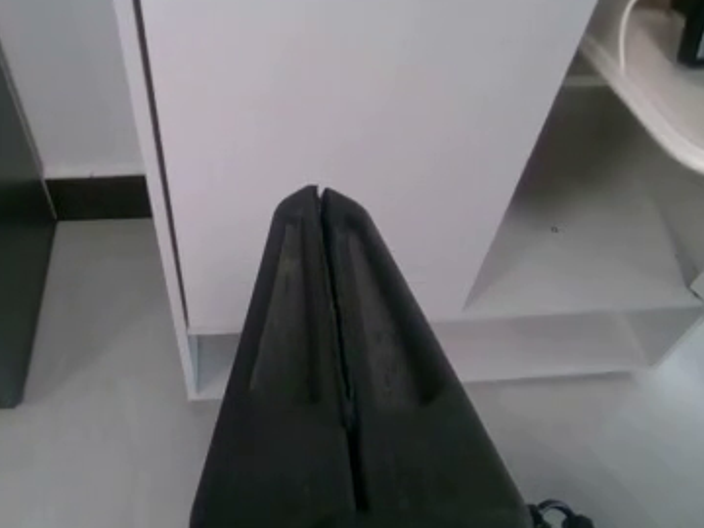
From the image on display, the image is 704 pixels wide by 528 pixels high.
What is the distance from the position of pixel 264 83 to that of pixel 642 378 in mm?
526

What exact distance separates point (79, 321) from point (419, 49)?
0.463m

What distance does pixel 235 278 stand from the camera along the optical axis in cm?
44.9

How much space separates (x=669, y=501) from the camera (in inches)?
23.84

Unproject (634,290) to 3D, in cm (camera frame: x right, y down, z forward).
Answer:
(23.2, 2.1, 56.8)

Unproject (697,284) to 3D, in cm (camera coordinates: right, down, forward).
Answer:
(28.0, 1.6, 56.5)

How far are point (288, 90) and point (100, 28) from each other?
298 mm

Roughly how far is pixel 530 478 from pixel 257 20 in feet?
1.567

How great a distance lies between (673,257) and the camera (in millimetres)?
589

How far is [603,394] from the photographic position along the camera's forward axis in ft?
2.172

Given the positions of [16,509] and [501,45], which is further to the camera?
[16,509]

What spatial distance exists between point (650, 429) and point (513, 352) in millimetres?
141

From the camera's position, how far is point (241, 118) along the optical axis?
13.35 inches

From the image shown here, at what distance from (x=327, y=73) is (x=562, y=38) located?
0.121 meters

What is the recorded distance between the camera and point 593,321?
0.676 meters

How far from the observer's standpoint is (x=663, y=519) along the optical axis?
595 millimetres

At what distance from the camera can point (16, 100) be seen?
0.563 m

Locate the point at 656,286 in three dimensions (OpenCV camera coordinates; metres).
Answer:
(0.251, 0.018, 0.571)

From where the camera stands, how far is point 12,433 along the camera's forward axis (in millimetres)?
547

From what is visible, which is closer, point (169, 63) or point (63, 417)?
point (169, 63)

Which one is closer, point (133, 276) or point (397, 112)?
point (397, 112)
